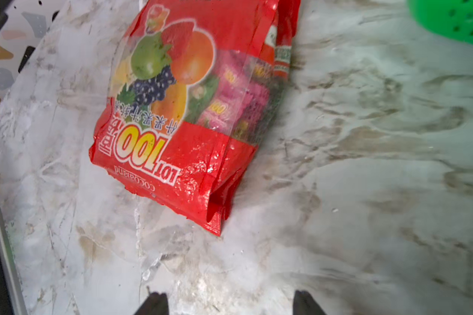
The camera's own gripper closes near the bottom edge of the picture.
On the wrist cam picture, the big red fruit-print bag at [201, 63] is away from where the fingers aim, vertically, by 7 cm up.
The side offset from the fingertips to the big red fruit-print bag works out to 2 cm to the left.
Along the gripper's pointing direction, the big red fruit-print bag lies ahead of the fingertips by 12 cm.
